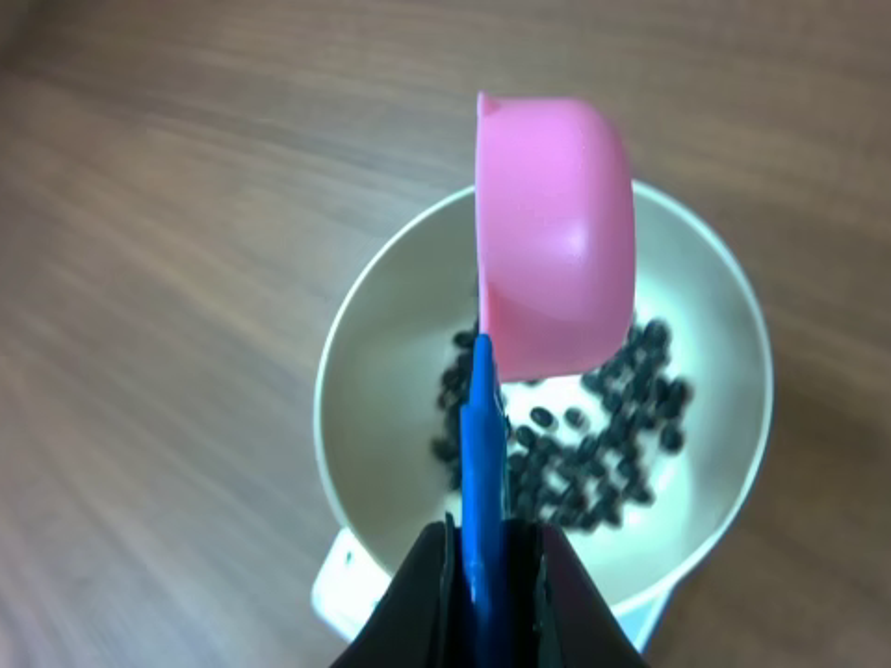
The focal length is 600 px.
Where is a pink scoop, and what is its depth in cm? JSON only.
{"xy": [554, 201], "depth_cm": 12.5}
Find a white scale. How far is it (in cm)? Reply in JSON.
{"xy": [351, 581], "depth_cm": 30.1}
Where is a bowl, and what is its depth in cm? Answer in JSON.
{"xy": [411, 303], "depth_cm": 27.2}
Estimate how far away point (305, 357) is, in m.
0.378
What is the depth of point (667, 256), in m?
0.235
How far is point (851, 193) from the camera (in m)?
0.296
